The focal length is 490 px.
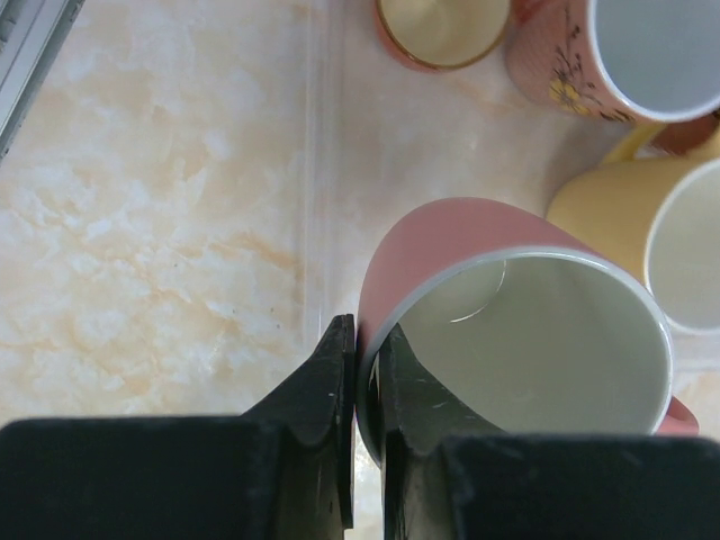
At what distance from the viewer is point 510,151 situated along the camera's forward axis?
11.53 inches

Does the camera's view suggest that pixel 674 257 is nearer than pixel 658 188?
No

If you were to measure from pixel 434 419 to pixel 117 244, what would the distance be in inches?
9.68

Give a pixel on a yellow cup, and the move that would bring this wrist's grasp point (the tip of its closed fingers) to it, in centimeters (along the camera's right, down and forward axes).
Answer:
[714,237], offset (17.6, -3.5, 9.0)

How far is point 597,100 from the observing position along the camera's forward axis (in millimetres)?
200

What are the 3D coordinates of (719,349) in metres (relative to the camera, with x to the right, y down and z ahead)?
(0.264, 0.058, 0.350)

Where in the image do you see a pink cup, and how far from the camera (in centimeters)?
(444, 242), 12.4 centimeters

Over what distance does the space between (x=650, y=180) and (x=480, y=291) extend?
10.0 cm

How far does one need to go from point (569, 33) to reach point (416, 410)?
180mm

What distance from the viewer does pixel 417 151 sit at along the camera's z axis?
284 mm

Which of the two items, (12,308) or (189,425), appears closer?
(189,425)

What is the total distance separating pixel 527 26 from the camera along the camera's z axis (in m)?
0.24

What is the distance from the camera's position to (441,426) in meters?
0.07

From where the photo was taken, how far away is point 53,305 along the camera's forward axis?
272 millimetres

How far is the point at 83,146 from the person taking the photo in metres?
0.26

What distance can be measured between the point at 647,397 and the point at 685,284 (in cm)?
13.6

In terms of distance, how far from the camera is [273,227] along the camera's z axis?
28.1cm

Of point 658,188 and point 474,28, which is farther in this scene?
point 474,28

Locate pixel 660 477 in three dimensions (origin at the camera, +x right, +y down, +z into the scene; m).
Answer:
(0.019, 0.013, 0.030)
